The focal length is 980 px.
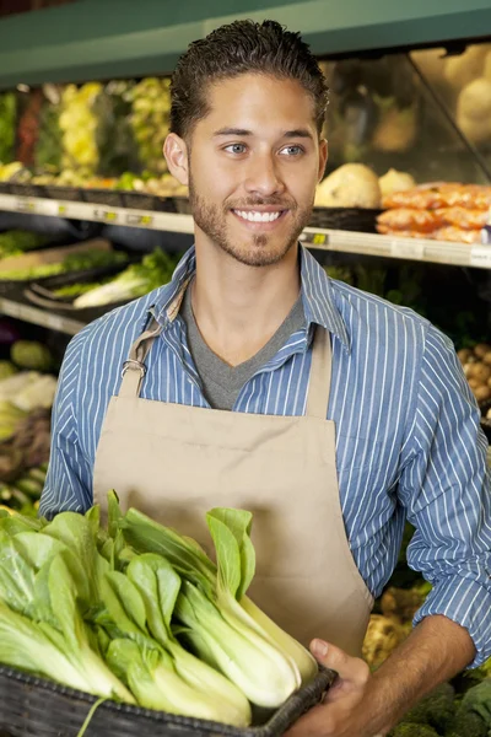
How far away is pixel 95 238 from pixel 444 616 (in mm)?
4252

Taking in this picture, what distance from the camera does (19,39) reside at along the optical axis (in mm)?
4777

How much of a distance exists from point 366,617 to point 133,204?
8.75ft

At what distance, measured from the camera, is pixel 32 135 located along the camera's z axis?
582 centimetres

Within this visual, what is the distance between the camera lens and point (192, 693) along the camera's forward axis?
1.34 m

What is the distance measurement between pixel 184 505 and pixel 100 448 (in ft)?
0.76

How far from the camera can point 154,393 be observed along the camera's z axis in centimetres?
203

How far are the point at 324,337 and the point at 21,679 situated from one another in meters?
0.90

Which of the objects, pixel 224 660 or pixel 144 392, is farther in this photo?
pixel 144 392

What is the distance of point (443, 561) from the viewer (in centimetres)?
187

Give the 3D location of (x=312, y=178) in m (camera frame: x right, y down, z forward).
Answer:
(0.13, -0.37, 1.91)

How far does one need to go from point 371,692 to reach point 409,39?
2.14m

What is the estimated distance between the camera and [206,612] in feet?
4.84

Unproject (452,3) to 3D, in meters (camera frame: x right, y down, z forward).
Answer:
(0.58, -1.03, 2.75)

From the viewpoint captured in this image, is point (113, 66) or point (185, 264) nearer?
point (185, 264)

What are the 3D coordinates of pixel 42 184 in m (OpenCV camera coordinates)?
(-1.02, -0.92, 4.92)

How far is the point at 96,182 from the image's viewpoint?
4.87m

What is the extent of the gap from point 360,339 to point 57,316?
111 inches

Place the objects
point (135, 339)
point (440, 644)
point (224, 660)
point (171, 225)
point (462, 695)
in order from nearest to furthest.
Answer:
point (224, 660) → point (440, 644) → point (135, 339) → point (462, 695) → point (171, 225)

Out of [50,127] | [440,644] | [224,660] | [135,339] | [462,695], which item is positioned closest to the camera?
[224,660]

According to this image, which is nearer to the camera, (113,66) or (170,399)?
(170,399)

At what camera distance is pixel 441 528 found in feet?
6.10

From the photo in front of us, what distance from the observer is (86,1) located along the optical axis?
13.9ft
